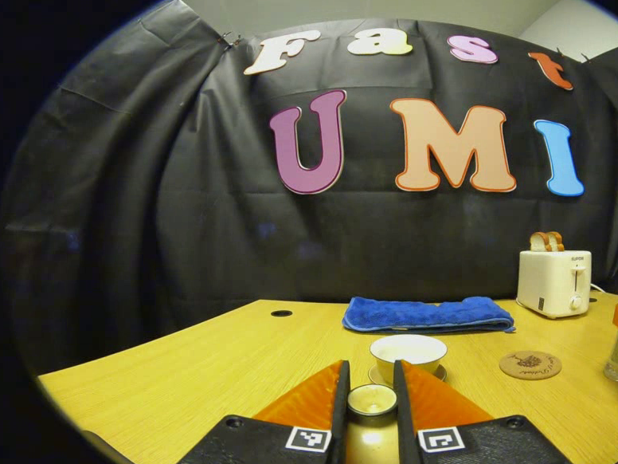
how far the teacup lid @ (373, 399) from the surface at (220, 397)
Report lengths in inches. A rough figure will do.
8 in
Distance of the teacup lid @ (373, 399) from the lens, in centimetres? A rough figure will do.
9 cm
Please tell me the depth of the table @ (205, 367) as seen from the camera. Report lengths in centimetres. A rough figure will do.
29 cm
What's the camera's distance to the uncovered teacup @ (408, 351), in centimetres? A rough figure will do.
23 cm
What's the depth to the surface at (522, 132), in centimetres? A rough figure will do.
52 cm
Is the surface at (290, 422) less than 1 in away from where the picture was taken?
no
